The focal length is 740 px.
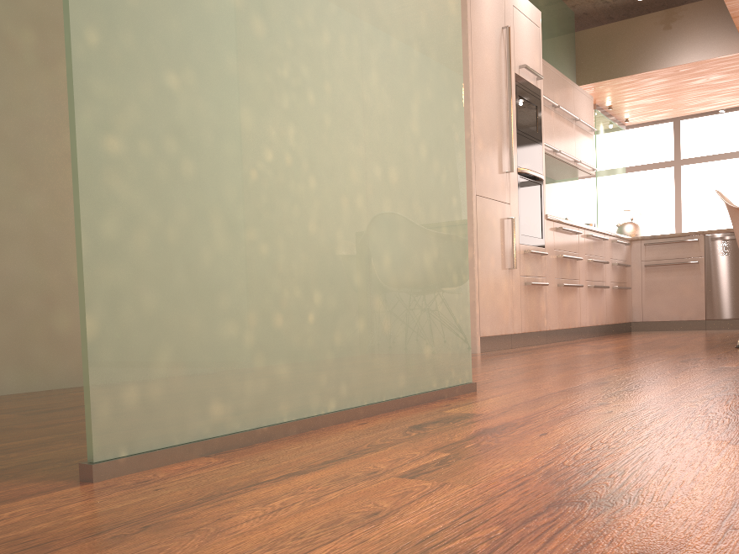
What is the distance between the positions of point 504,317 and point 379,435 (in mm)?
3264

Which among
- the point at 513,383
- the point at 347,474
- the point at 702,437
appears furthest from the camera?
the point at 513,383

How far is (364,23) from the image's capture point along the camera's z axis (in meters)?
1.78

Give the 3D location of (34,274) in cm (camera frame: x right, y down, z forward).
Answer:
(-124, -1, 272)

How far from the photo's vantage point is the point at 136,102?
1.20 metres

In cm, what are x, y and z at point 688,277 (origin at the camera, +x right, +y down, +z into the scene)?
(291, 2, 691)

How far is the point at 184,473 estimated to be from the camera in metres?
1.10

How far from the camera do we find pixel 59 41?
2.91 meters

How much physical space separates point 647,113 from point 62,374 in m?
8.52

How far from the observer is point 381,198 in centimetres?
180

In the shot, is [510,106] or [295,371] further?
[510,106]

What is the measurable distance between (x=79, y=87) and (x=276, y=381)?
626mm

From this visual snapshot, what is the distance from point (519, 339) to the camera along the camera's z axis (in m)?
4.80

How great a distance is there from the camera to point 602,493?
91 centimetres

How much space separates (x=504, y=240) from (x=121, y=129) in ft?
12.0

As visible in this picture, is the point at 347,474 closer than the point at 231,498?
No

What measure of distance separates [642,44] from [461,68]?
6481 mm

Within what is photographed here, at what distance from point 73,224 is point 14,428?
4.47 ft

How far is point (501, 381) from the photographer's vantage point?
8.08 feet

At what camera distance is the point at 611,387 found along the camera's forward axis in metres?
2.13

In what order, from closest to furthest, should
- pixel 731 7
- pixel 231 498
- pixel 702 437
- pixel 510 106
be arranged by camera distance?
pixel 231 498 < pixel 702 437 < pixel 510 106 < pixel 731 7

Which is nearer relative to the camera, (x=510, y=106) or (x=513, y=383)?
(x=513, y=383)

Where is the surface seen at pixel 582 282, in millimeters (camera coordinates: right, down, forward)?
(1665, 45, 5890)
